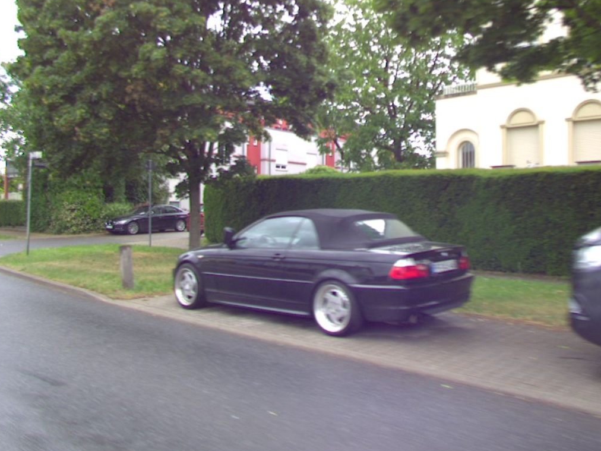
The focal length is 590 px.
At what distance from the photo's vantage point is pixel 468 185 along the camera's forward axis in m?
13.8

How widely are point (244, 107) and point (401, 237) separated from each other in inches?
420

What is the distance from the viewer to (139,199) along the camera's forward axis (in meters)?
34.4

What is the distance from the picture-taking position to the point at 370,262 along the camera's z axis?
6.26m

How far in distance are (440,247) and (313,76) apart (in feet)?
29.6

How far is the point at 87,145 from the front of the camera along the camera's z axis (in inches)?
621

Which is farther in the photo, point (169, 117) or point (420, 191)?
point (420, 191)

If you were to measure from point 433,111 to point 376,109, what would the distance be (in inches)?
133

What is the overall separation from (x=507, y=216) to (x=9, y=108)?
27.0 m

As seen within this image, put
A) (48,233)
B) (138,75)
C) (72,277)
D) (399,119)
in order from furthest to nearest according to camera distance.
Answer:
(48,233) → (399,119) → (138,75) → (72,277)

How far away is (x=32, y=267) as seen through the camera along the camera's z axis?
13516 mm

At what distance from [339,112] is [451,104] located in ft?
18.8

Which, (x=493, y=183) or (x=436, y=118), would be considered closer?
(x=493, y=183)

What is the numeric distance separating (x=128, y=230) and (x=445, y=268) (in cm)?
2525

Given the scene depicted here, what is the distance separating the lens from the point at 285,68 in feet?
47.2

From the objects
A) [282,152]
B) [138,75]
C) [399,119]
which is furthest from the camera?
[282,152]

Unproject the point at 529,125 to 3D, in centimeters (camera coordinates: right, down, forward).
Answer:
(833, -353, 2076)

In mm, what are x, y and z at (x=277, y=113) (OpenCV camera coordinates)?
(-728, -3555, 19211)

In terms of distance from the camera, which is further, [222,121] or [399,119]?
[399,119]

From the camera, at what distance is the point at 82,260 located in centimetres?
1528

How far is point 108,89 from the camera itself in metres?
12.5

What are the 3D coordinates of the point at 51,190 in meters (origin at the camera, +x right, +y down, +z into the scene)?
(-12.47, -1.76, 30.86)

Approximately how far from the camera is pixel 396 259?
19.8 feet
